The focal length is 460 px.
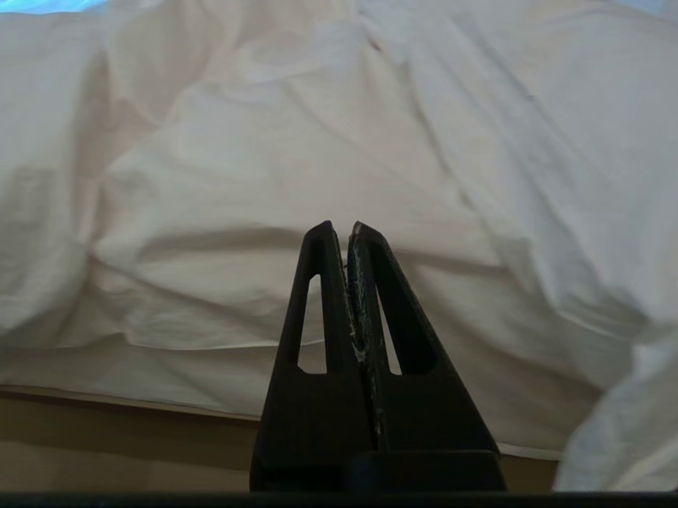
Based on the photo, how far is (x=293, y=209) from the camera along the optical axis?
0.298 m

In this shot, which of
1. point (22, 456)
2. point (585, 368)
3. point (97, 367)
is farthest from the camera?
point (22, 456)

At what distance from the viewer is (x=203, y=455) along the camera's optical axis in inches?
30.06

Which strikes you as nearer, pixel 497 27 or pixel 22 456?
pixel 497 27

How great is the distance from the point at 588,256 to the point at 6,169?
375 millimetres

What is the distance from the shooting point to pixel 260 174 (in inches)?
12.12

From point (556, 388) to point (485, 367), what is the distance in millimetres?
58

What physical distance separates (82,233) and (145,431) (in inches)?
22.73

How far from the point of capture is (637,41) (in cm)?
28.8

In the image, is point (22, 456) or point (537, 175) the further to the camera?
point (22, 456)

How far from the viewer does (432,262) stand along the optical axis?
315mm

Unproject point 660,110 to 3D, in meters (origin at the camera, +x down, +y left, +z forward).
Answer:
(-0.078, -0.173, 0.256)

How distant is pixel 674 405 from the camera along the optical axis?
23.5cm

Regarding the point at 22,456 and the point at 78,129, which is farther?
the point at 22,456

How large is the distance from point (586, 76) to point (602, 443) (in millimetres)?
212

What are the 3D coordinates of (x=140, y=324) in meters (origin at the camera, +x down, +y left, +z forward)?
(0.060, 0.168, 0.379)

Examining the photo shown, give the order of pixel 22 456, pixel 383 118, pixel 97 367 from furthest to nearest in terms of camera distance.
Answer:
1. pixel 22 456
2. pixel 97 367
3. pixel 383 118

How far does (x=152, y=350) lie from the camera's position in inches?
17.59

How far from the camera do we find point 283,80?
0.369 metres

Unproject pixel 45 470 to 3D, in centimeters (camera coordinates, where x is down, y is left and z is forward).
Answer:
(36.7, 49.7, 74.3)

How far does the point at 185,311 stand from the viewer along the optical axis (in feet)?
1.182

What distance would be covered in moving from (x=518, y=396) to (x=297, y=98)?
31.2 cm

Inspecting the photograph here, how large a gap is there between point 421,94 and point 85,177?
266mm
